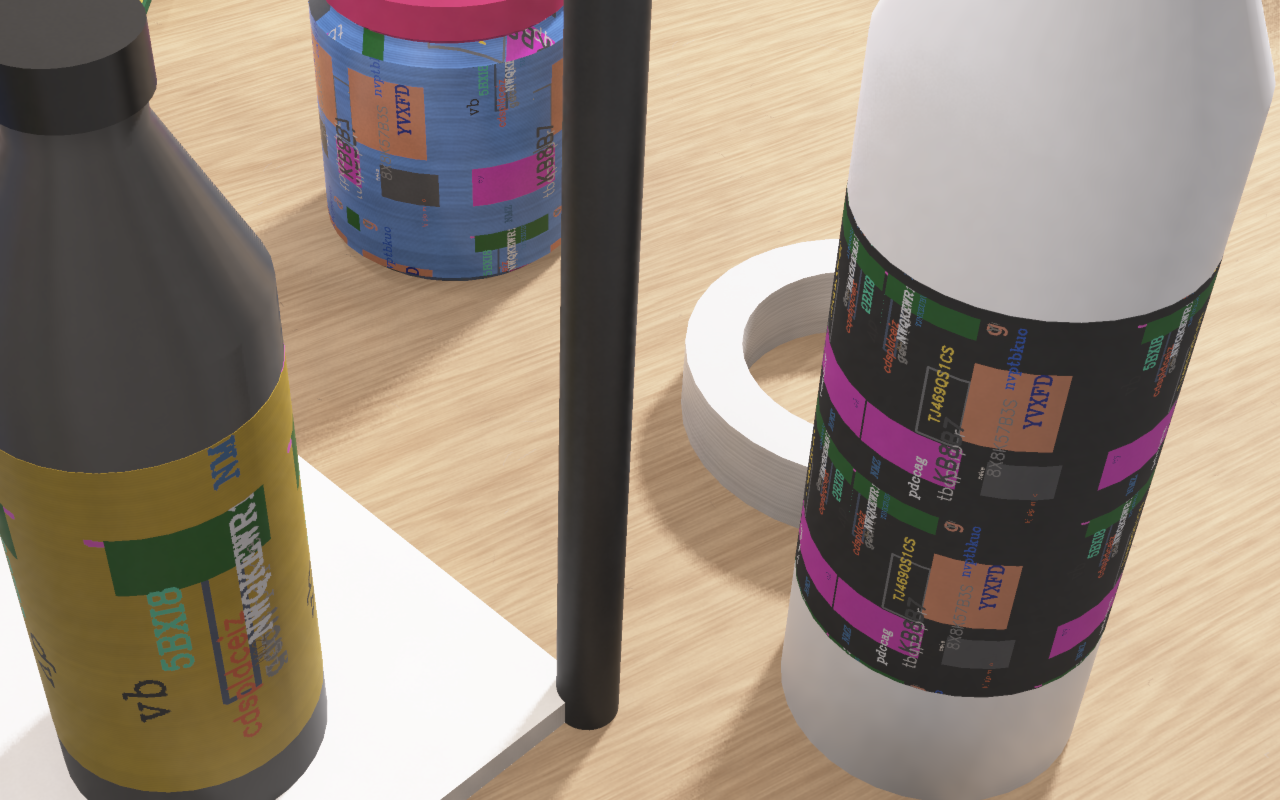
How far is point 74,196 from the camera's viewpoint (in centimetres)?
31.3

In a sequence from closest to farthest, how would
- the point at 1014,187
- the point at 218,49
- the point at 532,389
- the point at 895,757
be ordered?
1. the point at 1014,187
2. the point at 895,757
3. the point at 532,389
4. the point at 218,49

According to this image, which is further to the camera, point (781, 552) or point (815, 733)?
point (781, 552)

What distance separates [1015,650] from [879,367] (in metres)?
0.080

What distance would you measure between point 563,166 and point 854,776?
7.14 inches

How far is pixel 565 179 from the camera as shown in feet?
1.124

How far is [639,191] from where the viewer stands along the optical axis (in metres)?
0.345

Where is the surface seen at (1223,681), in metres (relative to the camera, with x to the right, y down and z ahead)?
(0.151, 0.073, 0.468)

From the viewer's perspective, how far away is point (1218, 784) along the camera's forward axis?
44.3cm

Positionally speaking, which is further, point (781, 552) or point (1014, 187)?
point (781, 552)

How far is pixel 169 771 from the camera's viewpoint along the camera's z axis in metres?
0.397

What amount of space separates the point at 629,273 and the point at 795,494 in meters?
0.156

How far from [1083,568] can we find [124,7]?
0.225 metres

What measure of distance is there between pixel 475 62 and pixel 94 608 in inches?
8.73

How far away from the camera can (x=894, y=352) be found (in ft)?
1.175

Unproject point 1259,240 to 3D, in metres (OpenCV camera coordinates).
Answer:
(0.211, -0.054, 0.614)

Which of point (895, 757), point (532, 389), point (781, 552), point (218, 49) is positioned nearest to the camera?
point (895, 757)

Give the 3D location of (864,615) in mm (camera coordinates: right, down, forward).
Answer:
(51, 49, 406)

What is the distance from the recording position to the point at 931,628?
1.302 feet

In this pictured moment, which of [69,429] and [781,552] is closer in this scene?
[69,429]

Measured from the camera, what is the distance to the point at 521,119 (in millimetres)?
541

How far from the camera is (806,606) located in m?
0.429

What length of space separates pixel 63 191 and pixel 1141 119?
18.7 centimetres
